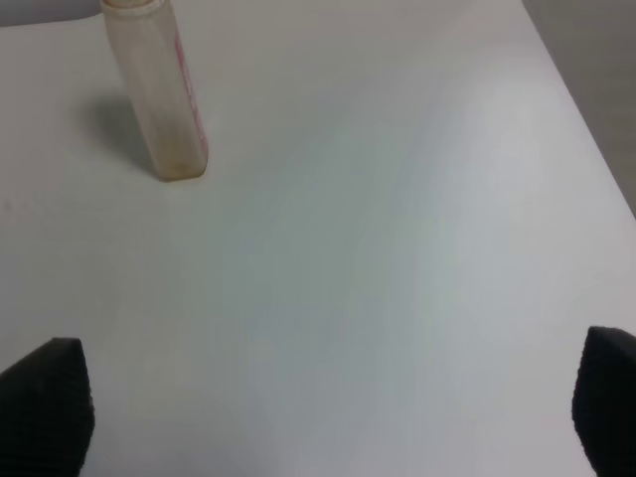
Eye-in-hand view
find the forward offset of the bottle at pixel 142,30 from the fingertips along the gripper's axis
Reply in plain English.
The approach-axis offset between the TCP and the bottle at pixel 142,30 is 28.2 centimetres.
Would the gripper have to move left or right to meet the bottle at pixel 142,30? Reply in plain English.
To grasp the bottle at pixel 142,30, the jaws have to slide left.
